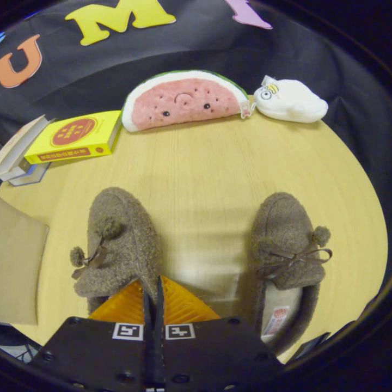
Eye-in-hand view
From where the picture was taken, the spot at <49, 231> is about twenty-five centimetres away.
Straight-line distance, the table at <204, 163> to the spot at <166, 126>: nineteen centimetres.
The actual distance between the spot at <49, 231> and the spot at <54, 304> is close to seventeen centimetres.
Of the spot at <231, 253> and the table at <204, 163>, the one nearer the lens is the spot at <231, 253>.
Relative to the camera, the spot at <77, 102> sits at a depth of fifty-one centimetres.
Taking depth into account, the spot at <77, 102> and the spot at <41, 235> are sixty-five centimetres apart.
